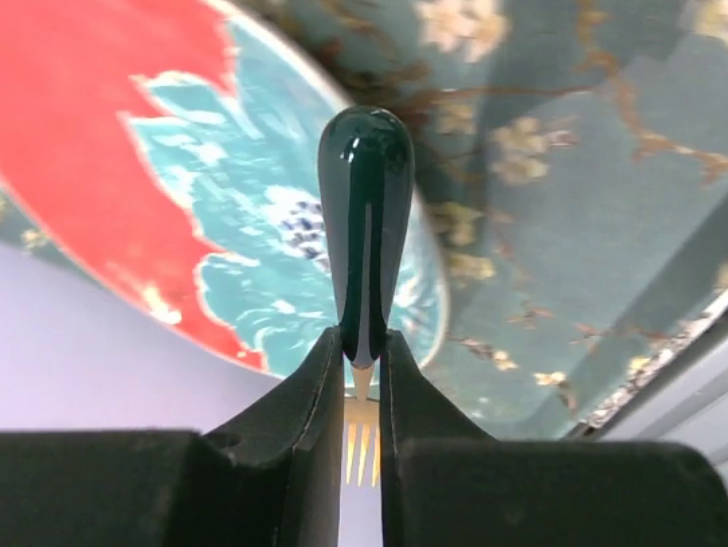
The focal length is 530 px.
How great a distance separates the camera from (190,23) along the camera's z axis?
142 millimetres

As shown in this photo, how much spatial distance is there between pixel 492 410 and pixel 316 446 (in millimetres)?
228

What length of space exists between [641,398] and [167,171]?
8.86 inches

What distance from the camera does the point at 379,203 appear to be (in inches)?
3.42

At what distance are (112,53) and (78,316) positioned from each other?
23.0cm

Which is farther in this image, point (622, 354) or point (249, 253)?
point (249, 253)

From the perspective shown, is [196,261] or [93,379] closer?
[196,261]

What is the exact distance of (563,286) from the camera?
18.8 cm

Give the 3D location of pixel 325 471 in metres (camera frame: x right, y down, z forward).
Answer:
(-0.006, 0.029, 0.077)

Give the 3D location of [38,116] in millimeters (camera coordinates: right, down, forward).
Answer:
(-130, -63, 215)

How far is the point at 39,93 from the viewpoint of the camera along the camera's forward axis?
8.03 inches

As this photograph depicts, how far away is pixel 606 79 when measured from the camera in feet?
0.418

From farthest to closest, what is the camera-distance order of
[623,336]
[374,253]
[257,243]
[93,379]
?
[93,379]
[257,243]
[623,336]
[374,253]

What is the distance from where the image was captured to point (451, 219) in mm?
185

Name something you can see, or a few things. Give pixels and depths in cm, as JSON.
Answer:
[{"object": "tray", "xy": [601, 148], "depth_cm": 14.2}]

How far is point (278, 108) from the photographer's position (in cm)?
15.8

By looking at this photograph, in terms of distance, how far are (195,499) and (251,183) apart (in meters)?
0.173

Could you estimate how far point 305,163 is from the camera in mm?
176
